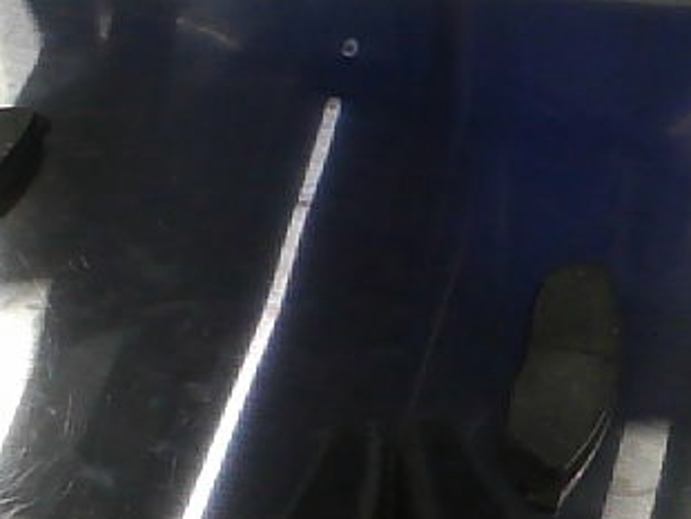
Looking at this photo, what's the depth of the spot at pixel column 16, row 312? (Unit: cm) A rough figure will do. Use a full sentence.

The distance from the camera to the spot at pixel column 16, row 312 is 42 cm.

How far off is the spot at pixel column 594, row 183 from whoever took this picture? (Unit: cm) A rough figure will do. Use a full sentence.

The spot at pixel column 594, row 183 lies at roughly 50 cm from the camera.

Is the spot at pixel column 255, row 317 or the spot at pixel column 96, row 105 the nearer one? Use a full sentence.

Weighing the spot at pixel column 255, row 317 against the spot at pixel column 96, row 105 for camera distance, the nearer is the spot at pixel column 255, row 317.

Which is the more distant of the spot at pixel column 417, row 36 and the spot at pixel column 201, row 145? Use a full sentence.

In terms of distance to the camera, between the spot at pixel column 417, row 36 and the spot at pixel column 201, row 145 the larger belongs to the spot at pixel column 417, row 36.

